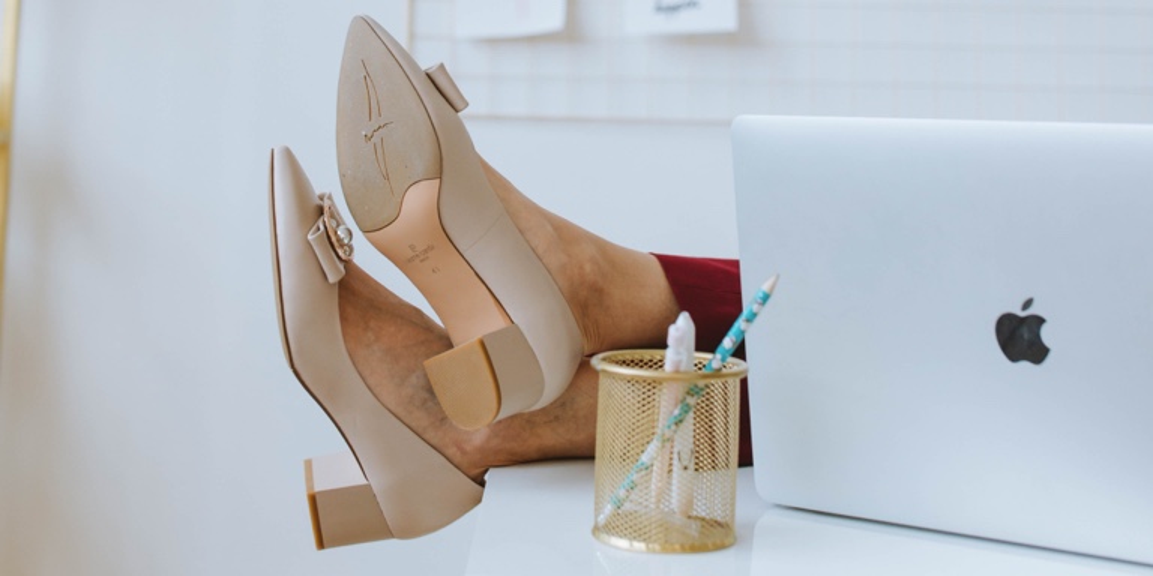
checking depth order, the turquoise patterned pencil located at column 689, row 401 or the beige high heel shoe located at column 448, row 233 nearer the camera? the turquoise patterned pencil
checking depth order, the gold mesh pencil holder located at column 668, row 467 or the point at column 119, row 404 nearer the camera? the gold mesh pencil holder located at column 668, row 467
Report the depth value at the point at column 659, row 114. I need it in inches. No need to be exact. 57 in
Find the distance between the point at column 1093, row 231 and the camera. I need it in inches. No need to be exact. 30 in
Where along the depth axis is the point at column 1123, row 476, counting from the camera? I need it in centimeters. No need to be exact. 79 cm
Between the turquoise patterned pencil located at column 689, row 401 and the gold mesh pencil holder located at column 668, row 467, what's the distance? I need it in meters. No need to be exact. 0.03 m
